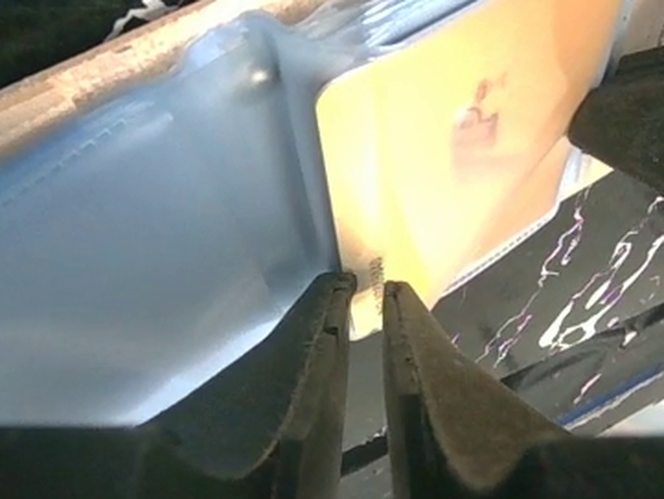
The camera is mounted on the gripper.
Of the point at (x=322, y=247) and the point at (x=135, y=262), the one in front from the camera's view is the point at (x=135, y=262).
The camera is separated from the point at (x=302, y=205) by 0.138m.
The point at (x=291, y=369) is at a depth of 0.098m.
